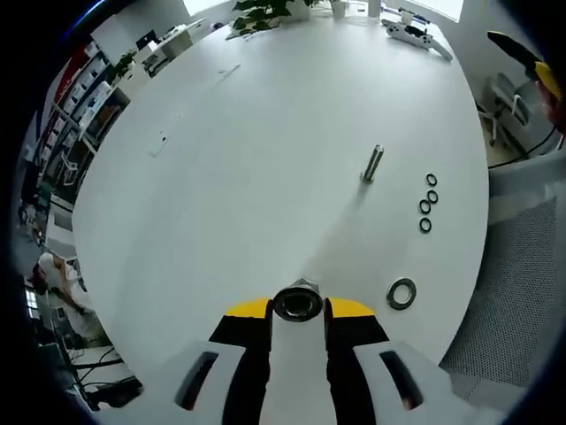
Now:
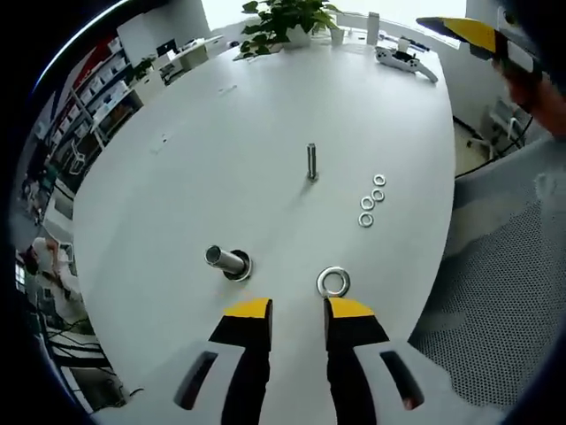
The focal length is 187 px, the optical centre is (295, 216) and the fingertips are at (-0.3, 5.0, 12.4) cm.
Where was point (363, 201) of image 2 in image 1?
[419, 204]
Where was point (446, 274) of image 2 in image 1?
[482, 275]
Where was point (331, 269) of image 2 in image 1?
[400, 280]
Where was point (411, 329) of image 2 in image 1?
[453, 337]
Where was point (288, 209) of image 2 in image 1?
[348, 218]
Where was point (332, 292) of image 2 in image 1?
[399, 303]
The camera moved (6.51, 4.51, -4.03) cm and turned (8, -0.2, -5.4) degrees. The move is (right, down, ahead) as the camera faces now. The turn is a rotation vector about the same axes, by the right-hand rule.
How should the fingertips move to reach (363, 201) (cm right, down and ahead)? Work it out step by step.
Same point in image 1: (419, 204)
Lens distortion: too large to triangulate
Depth ~ 23.2 cm
Right of the camera ~ 8.7 cm
Down from the camera ~ -1.9 cm
Offset = (right, down, depth) - fingertips = (8.7, -1.9, 23.2) - (-0.3, 5.0, 12.4) = (9.0, -6.9, 10.8) cm
Is that point where the fingertips would close? no
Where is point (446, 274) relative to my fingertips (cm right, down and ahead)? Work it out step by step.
Same point in image 1: (482, 275)
Lens distortion: too large to triangulate
Depth ~ 18.6 cm
Right of the camera ~ 20.6 cm
Down from the camera ~ 8.0 cm
Offset = (right, down, depth) - fingertips = (20.6, 8.0, 18.6) - (-0.3, 5.0, 12.4) = (20.9, 3.0, 6.2) cm
Is that point where the fingertips would close? no
